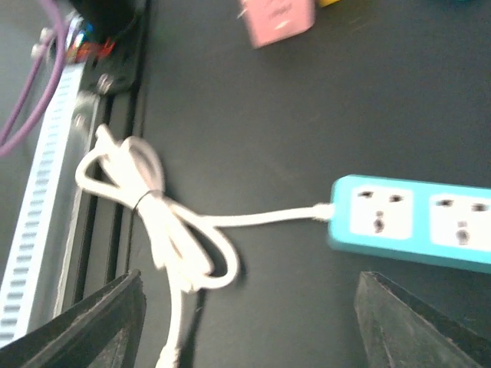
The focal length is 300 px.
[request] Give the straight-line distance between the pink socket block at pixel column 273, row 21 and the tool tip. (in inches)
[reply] 10.9 in
